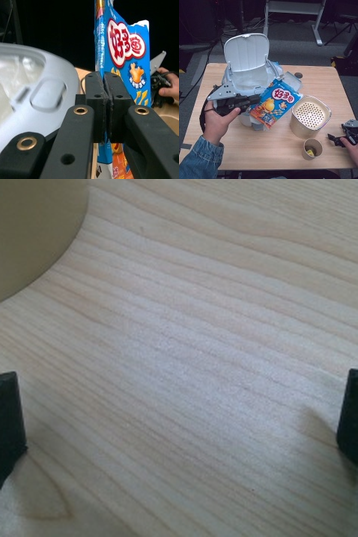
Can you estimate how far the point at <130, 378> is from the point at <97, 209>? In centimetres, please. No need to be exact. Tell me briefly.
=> ~8 centimeters
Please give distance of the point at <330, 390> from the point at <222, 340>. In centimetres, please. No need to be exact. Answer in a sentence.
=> The distance is about 4 centimeters.
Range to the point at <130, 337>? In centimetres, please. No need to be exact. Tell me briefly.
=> 11 centimeters from the camera.
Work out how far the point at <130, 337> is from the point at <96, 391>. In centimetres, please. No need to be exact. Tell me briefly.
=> ~2 centimeters
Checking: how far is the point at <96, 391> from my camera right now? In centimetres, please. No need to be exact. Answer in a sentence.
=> The point at <96, 391> sits about 10 centimeters away.
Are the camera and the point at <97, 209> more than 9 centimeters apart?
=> yes
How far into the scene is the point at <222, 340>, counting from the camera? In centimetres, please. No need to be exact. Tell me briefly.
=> About 11 centimeters from the camera.
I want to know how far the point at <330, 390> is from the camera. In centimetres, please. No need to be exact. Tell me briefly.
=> 11 centimeters.
